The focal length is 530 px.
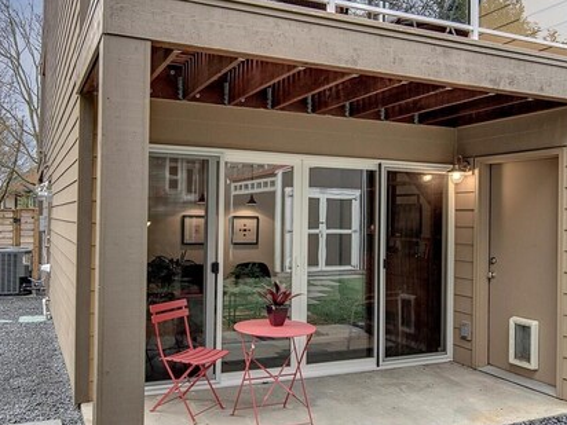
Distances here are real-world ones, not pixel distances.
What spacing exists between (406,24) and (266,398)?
3.21 meters

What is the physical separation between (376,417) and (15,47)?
50.0 ft

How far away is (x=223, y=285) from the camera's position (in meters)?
4.65

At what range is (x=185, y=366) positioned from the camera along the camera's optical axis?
4.62 m

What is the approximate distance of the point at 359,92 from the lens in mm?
4330

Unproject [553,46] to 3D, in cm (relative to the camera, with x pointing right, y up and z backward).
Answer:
(208, 128, -419)

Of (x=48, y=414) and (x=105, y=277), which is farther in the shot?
(x=48, y=414)

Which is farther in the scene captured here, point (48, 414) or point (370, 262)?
point (370, 262)

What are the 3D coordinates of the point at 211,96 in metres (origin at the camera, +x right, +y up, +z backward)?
(-0.63, 1.00, -4.61)

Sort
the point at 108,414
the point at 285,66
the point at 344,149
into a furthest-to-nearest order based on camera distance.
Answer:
1. the point at 344,149
2. the point at 285,66
3. the point at 108,414

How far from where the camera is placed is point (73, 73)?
439 cm

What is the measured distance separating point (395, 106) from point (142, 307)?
3.17 m

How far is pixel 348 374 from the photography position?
500cm

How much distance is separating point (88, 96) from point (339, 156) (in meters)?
2.28

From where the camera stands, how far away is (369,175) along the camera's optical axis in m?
5.24

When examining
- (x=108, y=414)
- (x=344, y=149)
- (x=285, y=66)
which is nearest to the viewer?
(x=108, y=414)

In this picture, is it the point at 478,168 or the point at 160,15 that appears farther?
the point at 478,168

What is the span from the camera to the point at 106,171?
8.71 feet

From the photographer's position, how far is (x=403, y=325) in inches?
213

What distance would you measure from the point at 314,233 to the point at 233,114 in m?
1.33

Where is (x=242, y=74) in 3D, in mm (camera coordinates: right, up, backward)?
(-317, 1067, -4153)

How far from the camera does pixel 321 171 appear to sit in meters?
5.02

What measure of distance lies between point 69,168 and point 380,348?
3.45m
